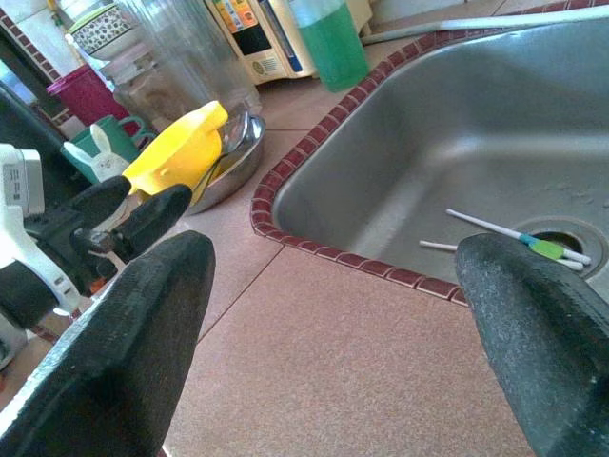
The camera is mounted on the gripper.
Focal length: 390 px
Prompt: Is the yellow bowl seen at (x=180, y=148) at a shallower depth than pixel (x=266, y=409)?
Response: nope

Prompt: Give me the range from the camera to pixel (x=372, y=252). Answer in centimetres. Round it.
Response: 43 cm

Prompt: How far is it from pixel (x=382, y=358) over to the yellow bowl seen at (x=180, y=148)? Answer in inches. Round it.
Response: 11 in

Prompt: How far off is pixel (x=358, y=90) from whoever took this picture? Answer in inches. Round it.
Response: 17 in

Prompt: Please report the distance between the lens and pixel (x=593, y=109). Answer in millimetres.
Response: 366 mm

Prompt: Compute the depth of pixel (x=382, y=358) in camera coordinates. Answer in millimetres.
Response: 174 mm

